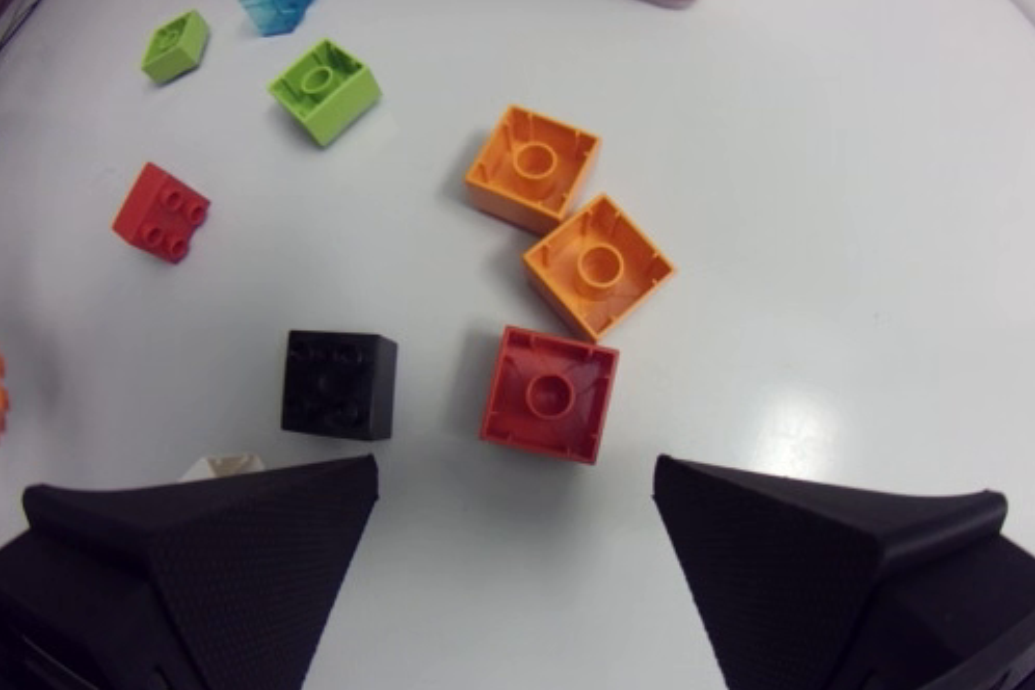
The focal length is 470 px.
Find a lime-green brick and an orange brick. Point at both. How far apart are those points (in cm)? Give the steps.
Lime-green brick: at (325, 88), depth ≈ 14.4 cm
Orange brick: at (528, 171), depth ≈ 14.3 cm
Offset across the image ≈ 8.4 cm
Depth offset = 14.4 - 14.3 = 0.1 cm
Straight-line distance = √(offset across the image² + depth offset²) = √(8.4² + 0.1²) = 8.4 cm
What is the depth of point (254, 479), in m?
0.070
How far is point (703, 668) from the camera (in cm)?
13.0
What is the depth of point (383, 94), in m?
0.166
